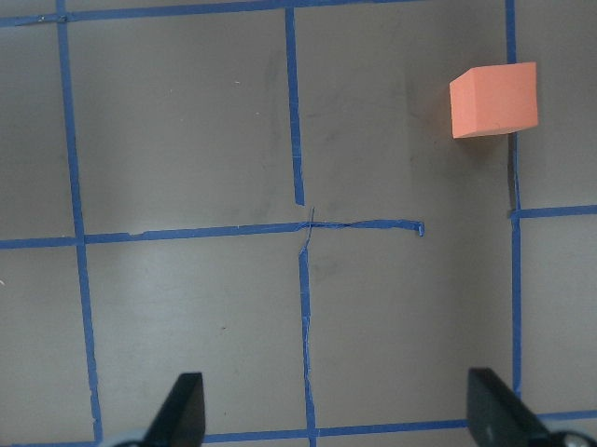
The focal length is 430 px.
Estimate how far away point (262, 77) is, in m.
0.465
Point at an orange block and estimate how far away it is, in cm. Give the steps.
Pixel: (494, 100)
Edge pixels: (451, 104), (536, 96)
Span in the image = √((536 - 451)² + (104 - 96)²) = 85 px
Physical span ≈ 8.1 cm
Distance from the camera = focal length × physical span / span in the image = 430 × 8.1 / 85 = 41.0 cm
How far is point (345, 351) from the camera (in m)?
0.491
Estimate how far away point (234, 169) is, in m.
0.473
